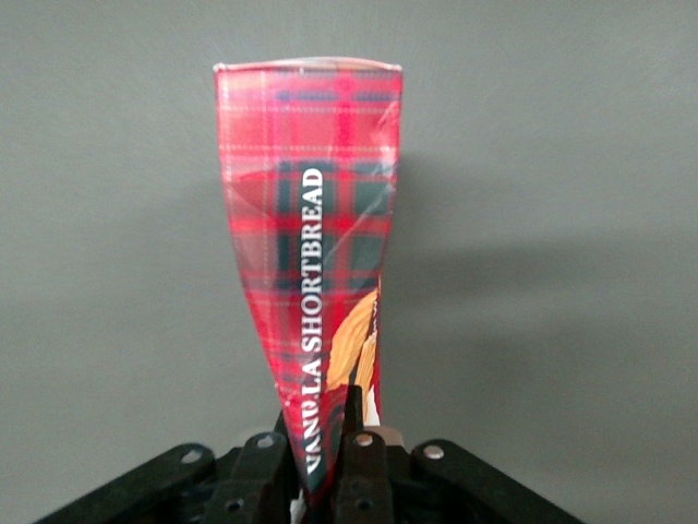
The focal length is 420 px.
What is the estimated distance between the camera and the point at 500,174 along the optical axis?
10.23 inches

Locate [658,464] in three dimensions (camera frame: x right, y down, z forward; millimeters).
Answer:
(213, 137, 293)

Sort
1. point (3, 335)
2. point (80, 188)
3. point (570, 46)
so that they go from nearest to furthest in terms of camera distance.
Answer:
point (570, 46), point (80, 188), point (3, 335)

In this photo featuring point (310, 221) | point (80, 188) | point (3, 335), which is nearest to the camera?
point (310, 221)

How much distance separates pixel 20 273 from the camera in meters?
0.285

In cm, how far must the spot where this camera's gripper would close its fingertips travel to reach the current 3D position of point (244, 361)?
14.2

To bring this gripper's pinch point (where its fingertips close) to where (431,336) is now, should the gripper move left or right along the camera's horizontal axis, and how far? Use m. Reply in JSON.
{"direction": "right", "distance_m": 0.065}

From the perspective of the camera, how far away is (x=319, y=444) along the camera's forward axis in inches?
4.00

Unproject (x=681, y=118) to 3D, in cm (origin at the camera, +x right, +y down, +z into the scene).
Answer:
(19.5, -8.8, 24.9)

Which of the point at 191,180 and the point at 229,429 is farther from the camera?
the point at 229,429

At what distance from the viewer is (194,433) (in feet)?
0.997

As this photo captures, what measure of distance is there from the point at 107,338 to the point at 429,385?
0.225 meters

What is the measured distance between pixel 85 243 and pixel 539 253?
0.297m

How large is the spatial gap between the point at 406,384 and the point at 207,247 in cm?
16.2

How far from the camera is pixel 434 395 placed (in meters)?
0.290

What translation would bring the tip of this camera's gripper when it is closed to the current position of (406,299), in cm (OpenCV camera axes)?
(4.8, -3.1, 11.4)

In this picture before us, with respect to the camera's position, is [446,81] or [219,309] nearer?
[446,81]

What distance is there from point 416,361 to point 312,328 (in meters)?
0.206

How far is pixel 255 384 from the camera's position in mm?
294

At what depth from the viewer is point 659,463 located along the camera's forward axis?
0.293 metres

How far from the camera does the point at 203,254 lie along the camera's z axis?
0.910 ft

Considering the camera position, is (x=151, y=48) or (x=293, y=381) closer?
(x=293, y=381)

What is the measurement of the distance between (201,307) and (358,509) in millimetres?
227

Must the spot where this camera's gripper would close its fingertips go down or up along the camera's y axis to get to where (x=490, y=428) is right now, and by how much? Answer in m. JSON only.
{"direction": "down", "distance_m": 0.059}

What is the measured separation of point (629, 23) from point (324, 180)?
0.255 meters

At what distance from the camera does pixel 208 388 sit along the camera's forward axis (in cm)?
29.6

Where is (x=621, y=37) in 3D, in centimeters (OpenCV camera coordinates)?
(15.5, -13.2, 24.2)
